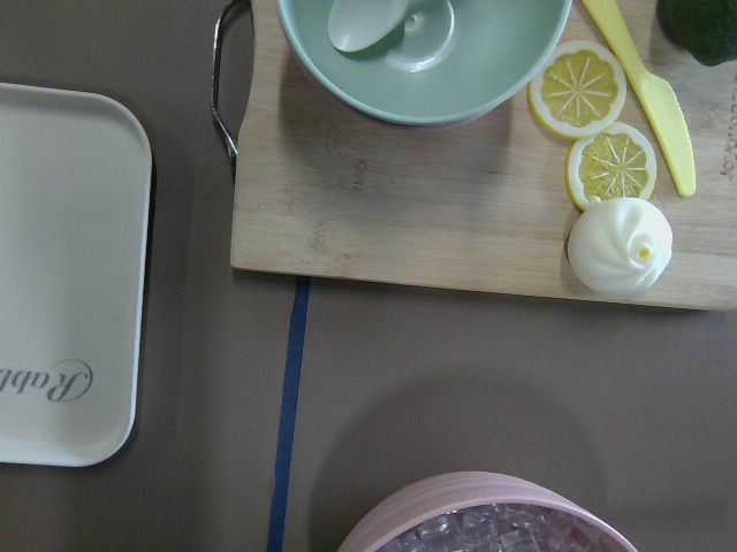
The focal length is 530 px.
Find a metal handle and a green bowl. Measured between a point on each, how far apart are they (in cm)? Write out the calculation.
Metal handle: pixel (226, 135), depth: about 31.4 cm
Green bowl: pixel (458, 56), depth: about 28.9 cm
Offset in the image plane: about 13.8 cm
Depth offset = 31.4 - 28.9 = 2.5 cm
Straight-line distance = sqrt(offset in the image plane^2 + depth offset^2) = sqrt(13.8^2 + 2.5^2) = 14.0 cm
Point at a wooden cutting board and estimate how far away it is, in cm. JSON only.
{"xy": [347, 194], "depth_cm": 31.7}
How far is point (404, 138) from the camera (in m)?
0.317
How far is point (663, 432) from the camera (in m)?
0.360
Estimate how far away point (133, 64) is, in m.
0.310
